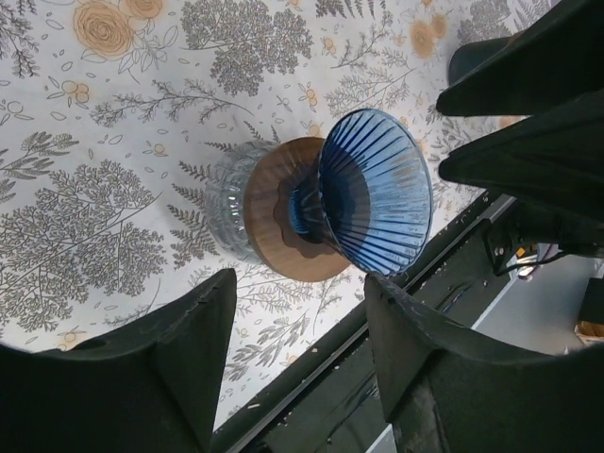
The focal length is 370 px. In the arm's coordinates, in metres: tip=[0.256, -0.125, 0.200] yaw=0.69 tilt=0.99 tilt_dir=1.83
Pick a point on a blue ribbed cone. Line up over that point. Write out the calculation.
Blue ribbed cone: pixel (363, 200)
Going straight down, the gripper lands at: (176, 250)
Error right in the image: about 0.099 m
Error up in the image: about 0.041 m
Image right, in the arm's axes = (cos(yaw), sin(yaw)) = (cos(0.69), sin(0.69)) = (0.771, 0.637)
Image up, in the arm's axes = (-sin(yaw), cos(yaw)) = (-0.637, 0.771)
Move = error right * image right + error up * image up = 0.099 * (0.771, 0.637) + 0.041 * (-0.637, 0.771) = (0.050, 0.095) m
New position = tip + move = (0.256, -0.125) + (0.050, 0.095) = (0.306, -0.030) m
Distance to move = sqrt(0.050^2 + 0.095^2) = 0.107 m
Lined up to begin with (within 0.02 m)? 0.107 >= 0.02, so no
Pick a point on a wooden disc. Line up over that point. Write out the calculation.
Wooden disc: pixel (300, 260)
Going straight down, the gripper lands at: (176, 250)
Error right in the image: about 0.054 m
Error up in the image: about -0.001 m
Image right, in the arm's axes = (cos(yaw), sin(yaw)) = (cos(0.69), sin(0.69)) = (0.771, 0.637)
Image up, in the arm's axes = (-sin(yaw), cos(yaw)) = (-0.637, 0.771)
Move = error right * image right + error up * image up = 0.054 * (0.771, 0.637) + (-0.001) * (-0.637, 0.771) = (0.042, 0.034) m
New position = tip + move = (0.256, -0.125) + (0.042, 0.034) = (0.298, -0.091) m
Distance to move = sqrt(0.042^2 + 0.034^2) = 0.054 m
Lined up to begin with (within 0.02 m)? 0.054 >= 0.02, so no
